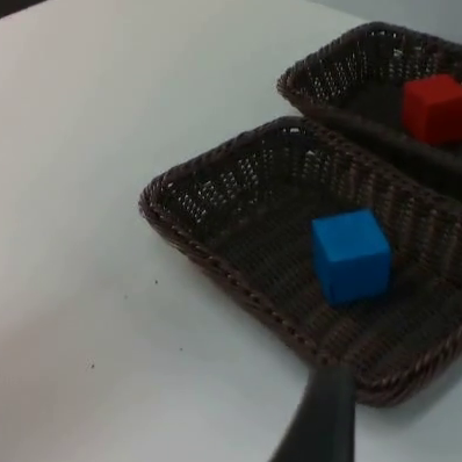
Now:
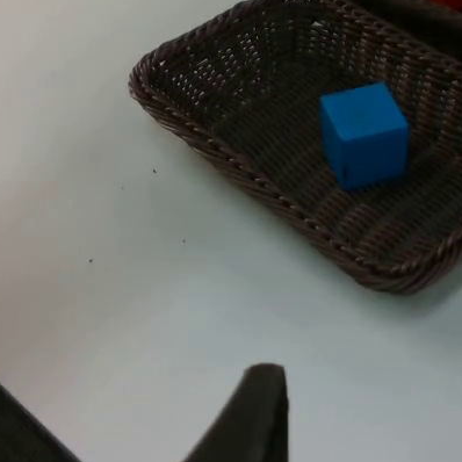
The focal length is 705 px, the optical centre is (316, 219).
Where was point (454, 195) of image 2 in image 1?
[432, 314]
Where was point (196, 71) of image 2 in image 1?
[200, 192]
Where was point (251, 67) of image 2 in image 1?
[249, 189]
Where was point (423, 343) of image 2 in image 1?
[401, 455]
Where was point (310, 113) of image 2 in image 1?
[302, 233]
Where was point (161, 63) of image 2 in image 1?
[169, 184]
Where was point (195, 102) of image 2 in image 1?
[197, 220]
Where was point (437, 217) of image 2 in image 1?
[416, 334]
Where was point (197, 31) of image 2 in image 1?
[203, 157]
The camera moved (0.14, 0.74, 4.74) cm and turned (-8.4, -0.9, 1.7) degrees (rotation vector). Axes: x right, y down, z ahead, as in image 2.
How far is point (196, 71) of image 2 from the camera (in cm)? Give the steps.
In image 1: (200, 192)
Lens distortion: small
With the camera's turn undone = (200, 192) rotated by (8.4, 0.9, -1.7) degrees = (207, 91)
Parallax in y = 91 - 71 = 20 px
Pixels from centre = 91 - 219 = -128 px
Depth = (focal length × move down - pixels from centre × move ahead) / parallax = (705 × 0.74 - (-128) × 4.74) / 20 = (521.7 - (-606.72)) / 20 = 1128.42 / 20 = 56.4 cm
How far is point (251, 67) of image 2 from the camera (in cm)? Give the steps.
In image 1: (249, 189)
Lens distortion: small
With the camera's turn undone = (249, 189) rotated by (8.4, 0.9, -1.7) degrees = (257, 86)
Parallax in y = 86 - 67 = 19 px
Pixels from centre = 86 - 219 = -133 px
Depth = (focal length × move down - pixels from centre × move ahead) / parallax = (705 × 0.74 - (-133) × 4.74) / 19 = (521.7 - (-630.42)) / 19 = 1152.12 / 19 = 60.6 cm
